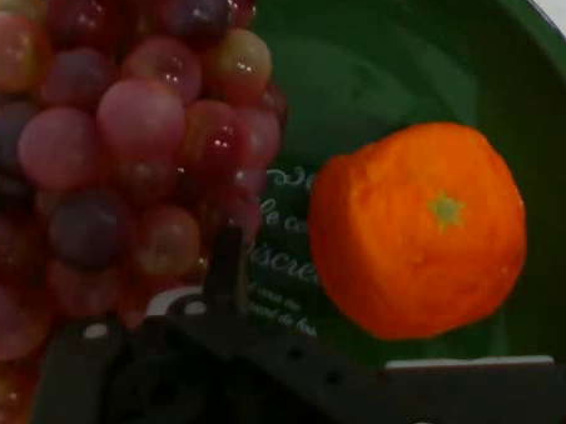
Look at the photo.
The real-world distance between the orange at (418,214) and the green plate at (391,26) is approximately 81 mm.
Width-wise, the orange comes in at 62 mm.
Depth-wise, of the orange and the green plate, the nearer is the orange.
